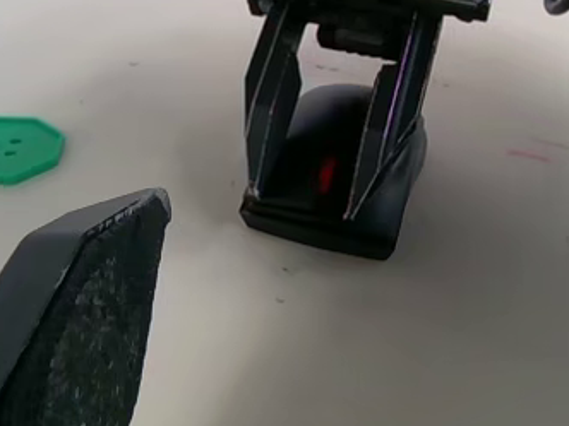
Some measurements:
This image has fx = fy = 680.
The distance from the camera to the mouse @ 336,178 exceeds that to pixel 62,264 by 181 millimetres.
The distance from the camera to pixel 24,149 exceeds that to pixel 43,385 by 215 millimetres.
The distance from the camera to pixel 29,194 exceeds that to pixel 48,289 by 190 millimetres.
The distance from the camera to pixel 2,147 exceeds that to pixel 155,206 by 181 millimetres.
